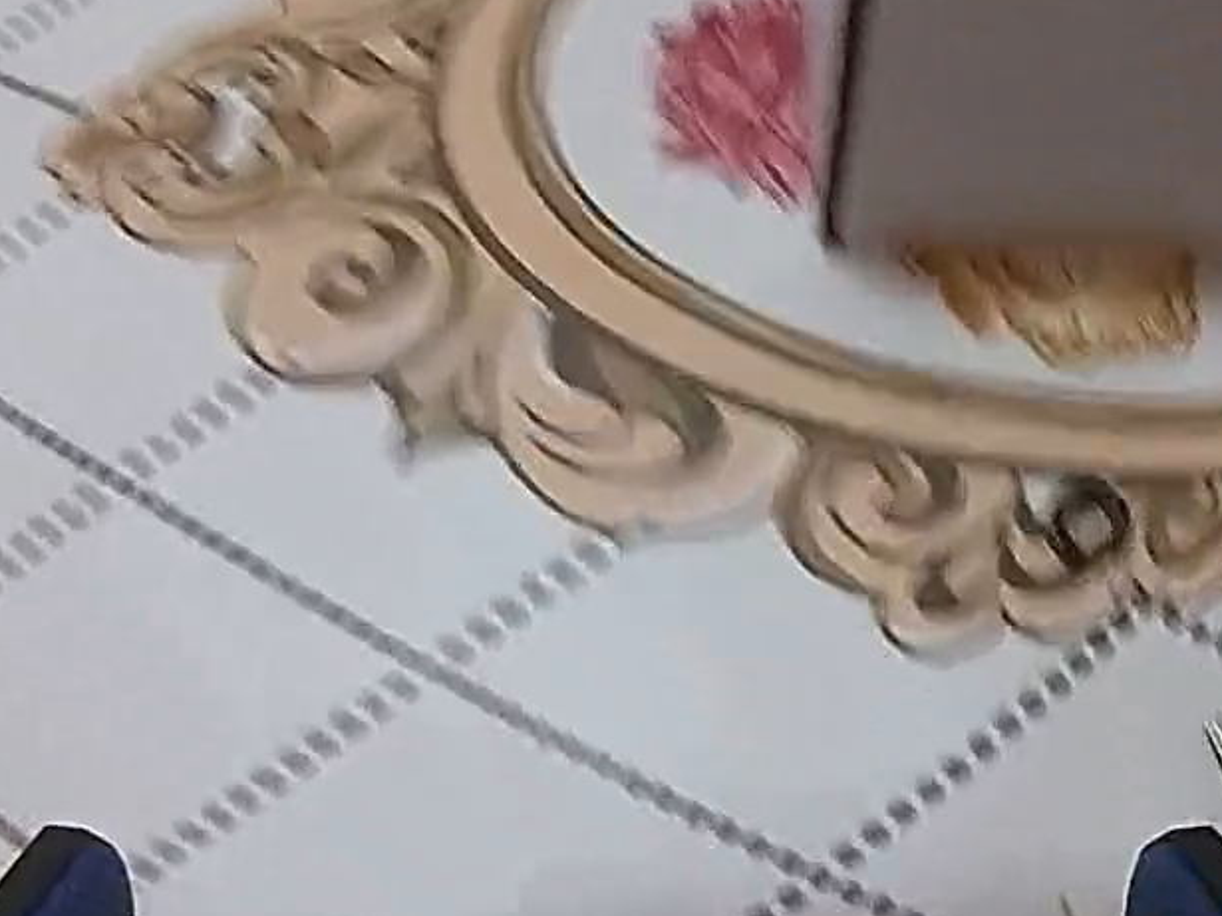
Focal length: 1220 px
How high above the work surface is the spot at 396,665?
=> 0.0 centimetres
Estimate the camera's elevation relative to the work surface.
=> 17.1 centimetres
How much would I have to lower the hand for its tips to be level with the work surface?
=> 3.7 centimetres
